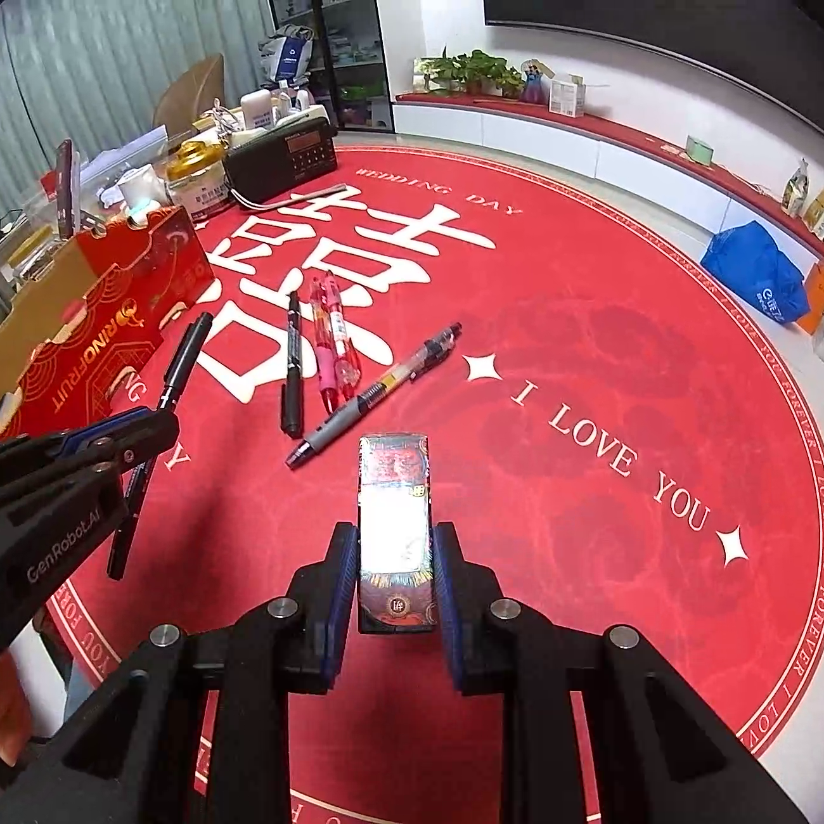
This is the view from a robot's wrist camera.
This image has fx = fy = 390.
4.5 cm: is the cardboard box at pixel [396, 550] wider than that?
No

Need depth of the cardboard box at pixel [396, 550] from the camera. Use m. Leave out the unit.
0.114

